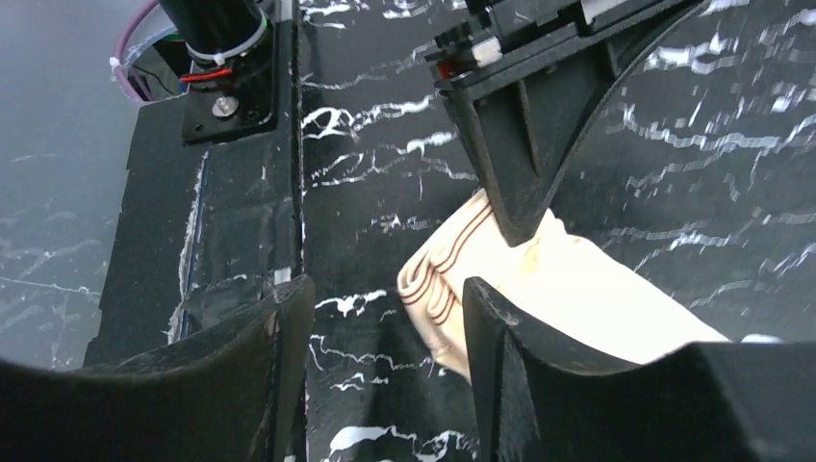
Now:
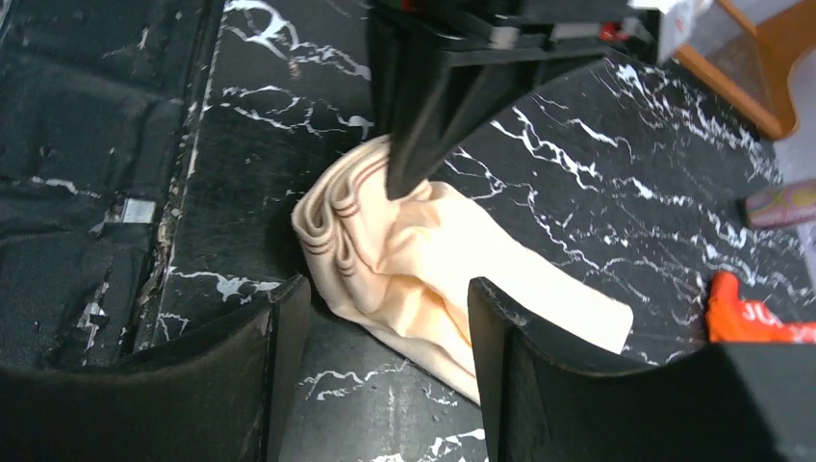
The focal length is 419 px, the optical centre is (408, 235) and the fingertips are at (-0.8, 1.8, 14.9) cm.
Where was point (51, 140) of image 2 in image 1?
[231, 254]
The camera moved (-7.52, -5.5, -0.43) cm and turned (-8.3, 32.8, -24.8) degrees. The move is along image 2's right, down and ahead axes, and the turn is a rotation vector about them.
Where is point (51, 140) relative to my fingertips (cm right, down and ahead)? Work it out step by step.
Match in image 1: (231, 254)
Lens distortion: small
Without the rotation = (231, 254) rotated by (8.3, -32.8, 24.8) degrees = (-172, -16)
Parallax in x = -172 - 51 = -223 px
Pixels from centre = -172 - 408 = -580 px
Depth = (focal length · move right - pixels from centre · move ahead) / parallax = (419 · (-7.52) - (-580) · (-0.43)) / (-223) = (-3150.88 - 249.4) / (-223) = -3400.28 / (-223) = 15.2 cm
Right of the camera ≈ -13.2 cm
Down from the camera ≈ -3.5 cm
Offset = (right, down, depth) - fingertips = (-13.2, -3.5, 15.2) - (-0.8, 1.8, 14.9) = (-12.4, -5.3, 0.3) cm
Would closing now pinch that exact spot? no
